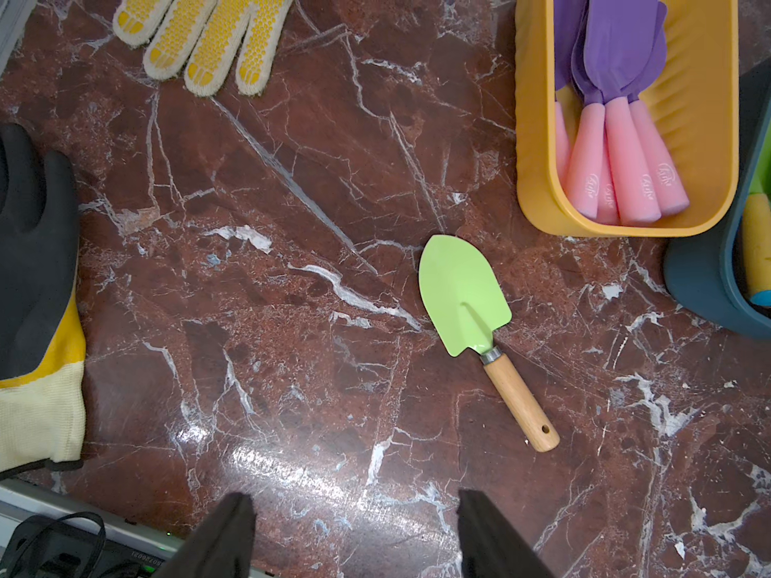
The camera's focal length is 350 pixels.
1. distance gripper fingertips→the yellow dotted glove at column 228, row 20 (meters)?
0.349 meters
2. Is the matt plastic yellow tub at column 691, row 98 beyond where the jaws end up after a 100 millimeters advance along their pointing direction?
yes
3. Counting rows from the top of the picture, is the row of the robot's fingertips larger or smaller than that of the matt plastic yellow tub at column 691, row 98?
larger
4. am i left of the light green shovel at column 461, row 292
yes
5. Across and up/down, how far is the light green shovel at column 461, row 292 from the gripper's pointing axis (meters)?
right: 0.097 meters and down: 0.039 meters
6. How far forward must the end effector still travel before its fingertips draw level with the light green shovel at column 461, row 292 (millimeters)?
225 millimeters
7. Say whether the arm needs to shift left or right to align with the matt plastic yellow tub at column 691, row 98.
right
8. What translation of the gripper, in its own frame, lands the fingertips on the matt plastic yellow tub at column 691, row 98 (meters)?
right: 0.297 meters, up: 0.105 meters and forward: 0.291 meters
